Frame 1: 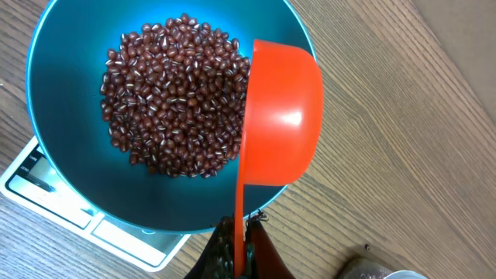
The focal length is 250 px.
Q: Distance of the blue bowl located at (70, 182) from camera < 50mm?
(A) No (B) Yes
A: A
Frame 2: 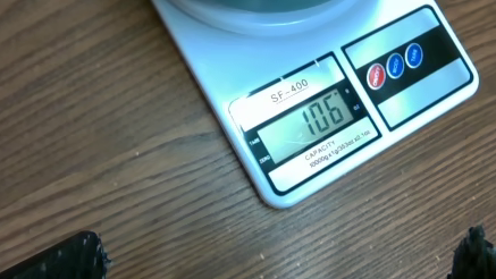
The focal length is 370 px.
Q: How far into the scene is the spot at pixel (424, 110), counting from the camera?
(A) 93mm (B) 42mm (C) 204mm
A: C
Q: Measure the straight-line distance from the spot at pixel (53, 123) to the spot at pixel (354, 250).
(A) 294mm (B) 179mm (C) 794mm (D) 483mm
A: B
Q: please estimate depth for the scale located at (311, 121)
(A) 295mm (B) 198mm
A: B
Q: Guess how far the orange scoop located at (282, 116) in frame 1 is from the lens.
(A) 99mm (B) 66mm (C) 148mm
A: A
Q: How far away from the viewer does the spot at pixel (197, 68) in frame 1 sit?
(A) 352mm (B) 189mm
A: B
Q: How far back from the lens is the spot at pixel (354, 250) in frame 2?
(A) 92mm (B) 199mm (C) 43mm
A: B
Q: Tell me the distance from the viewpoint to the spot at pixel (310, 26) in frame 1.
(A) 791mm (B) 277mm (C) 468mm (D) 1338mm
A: B
